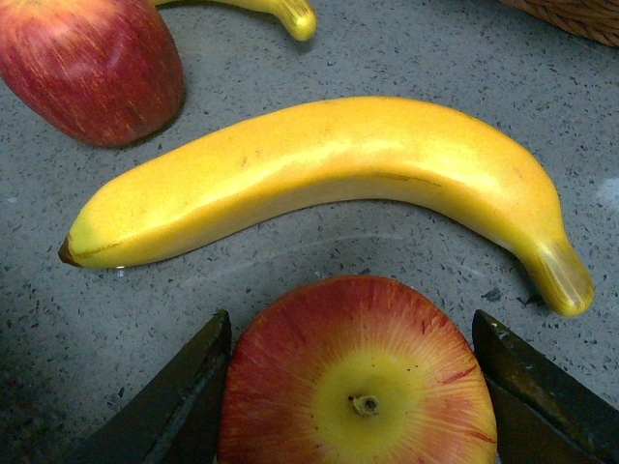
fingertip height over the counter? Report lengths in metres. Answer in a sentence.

The drop is 0.046 m.

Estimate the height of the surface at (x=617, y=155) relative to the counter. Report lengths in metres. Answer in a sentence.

Its height is 0.000 m.

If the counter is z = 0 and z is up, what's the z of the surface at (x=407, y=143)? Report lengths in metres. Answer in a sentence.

Its height is 0.035 m.

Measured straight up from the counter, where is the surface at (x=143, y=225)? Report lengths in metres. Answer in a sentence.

Its height is 0.028 m.

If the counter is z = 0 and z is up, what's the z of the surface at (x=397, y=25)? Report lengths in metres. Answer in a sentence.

It's 0.000 m up.

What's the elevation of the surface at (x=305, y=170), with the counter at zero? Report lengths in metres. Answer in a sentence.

It's 0.033 m up.

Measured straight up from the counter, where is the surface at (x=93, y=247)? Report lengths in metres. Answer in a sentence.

Its height is 0.025 m.

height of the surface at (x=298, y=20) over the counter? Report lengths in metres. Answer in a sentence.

Its height is 0.022 m.

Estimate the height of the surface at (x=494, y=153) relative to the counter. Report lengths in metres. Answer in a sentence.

It's 0.033 m up.

